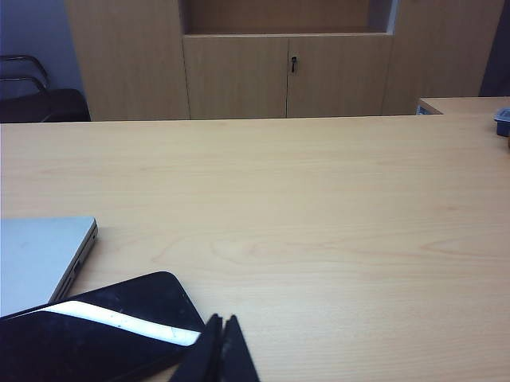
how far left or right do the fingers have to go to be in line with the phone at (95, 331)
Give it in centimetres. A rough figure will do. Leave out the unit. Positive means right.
-11
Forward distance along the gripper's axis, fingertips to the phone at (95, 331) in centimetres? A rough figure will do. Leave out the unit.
10
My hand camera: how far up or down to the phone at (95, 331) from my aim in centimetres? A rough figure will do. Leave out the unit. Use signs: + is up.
-13
